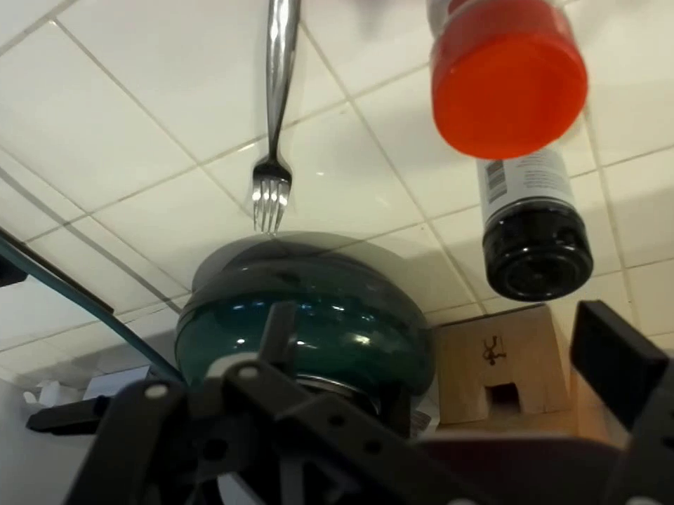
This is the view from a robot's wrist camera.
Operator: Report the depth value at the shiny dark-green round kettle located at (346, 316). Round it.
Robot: 35 centimetres.
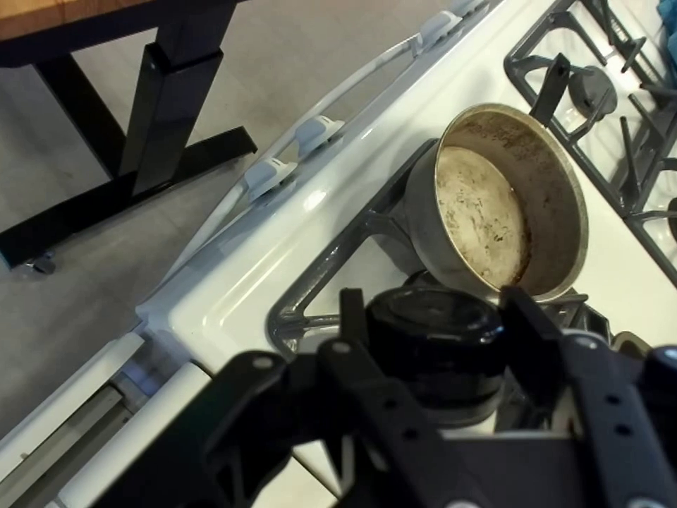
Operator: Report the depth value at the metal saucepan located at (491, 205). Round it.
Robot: 46 centimetres.
